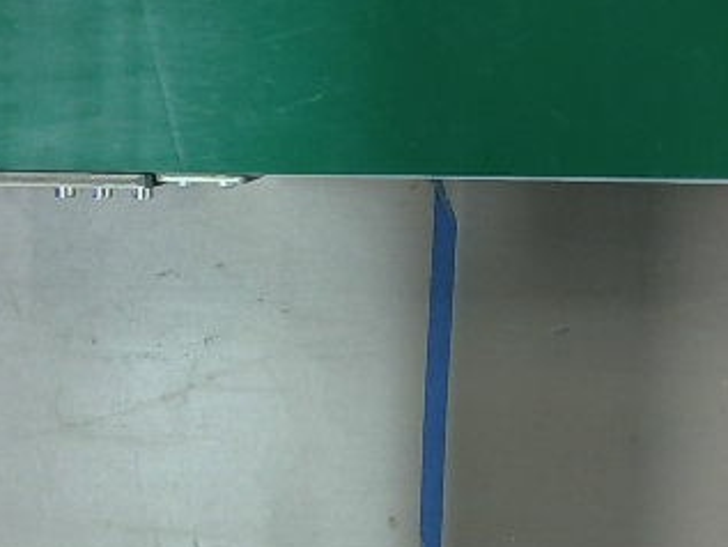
1. How far would I have to move to get from pixel (239, 58) to pixel (621, 286) in a straight line in inches? Digits only.
7.5
2. Depth to pixel (239, 58), please. Answer in inches. Digits only.
15.0
3. Tell me how far into the scene pixel (614, 207) sits, measured from the camera. Answer in inches. Digits only.
17.8
4. What distance is pixel (95, 359) from the camera at in inches? Digits only.
18.5
5. what is distance of pixel (621, 286) to the camera
Answer in inches. Digits only.
18.0
6. I want the one farther from the camera, pixel (527, 244) or pixel (60, 33).
pixel (527, 244)
